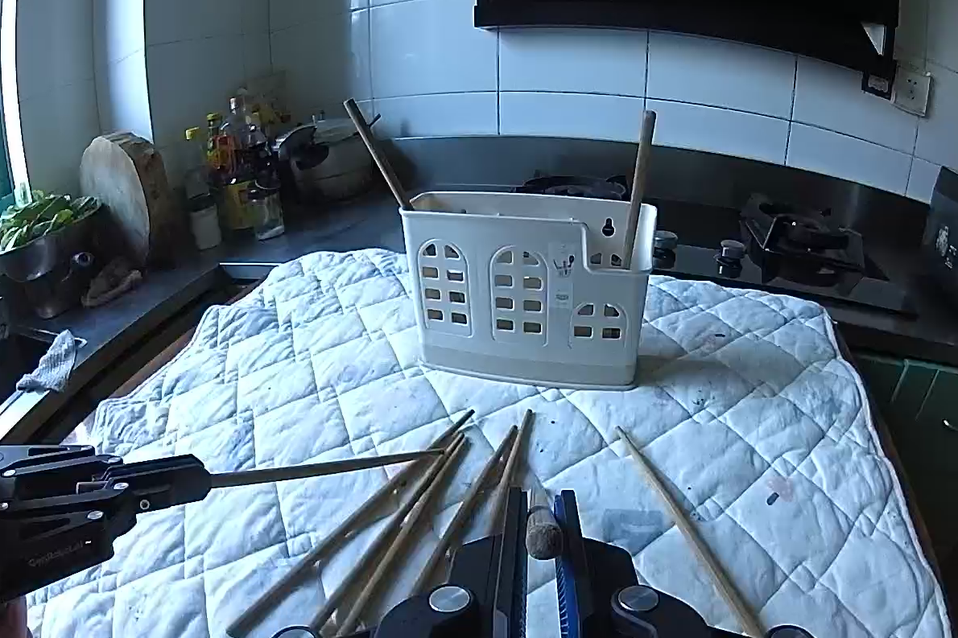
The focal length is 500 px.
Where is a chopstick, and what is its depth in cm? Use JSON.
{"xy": [725, 586], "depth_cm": 24.9}
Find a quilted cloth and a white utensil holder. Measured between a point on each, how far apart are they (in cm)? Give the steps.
Quilted cloth: pixel (747, 404), depth ≈ 39.1 cm
White utensil holder: pixel (524, 292), depth ≈ 37.2 cm
Difference in the image plane ≈ 20.6 cm
Depth difference = 39.1 − 37.2 = 1.9 cm
Straight-line distance = √(difference in the image plane² + depth difference²) = √(20.6² + 1.9²) = 20.7 cm
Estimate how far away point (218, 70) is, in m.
0.849
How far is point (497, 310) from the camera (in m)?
0.385
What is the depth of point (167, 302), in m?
0.652
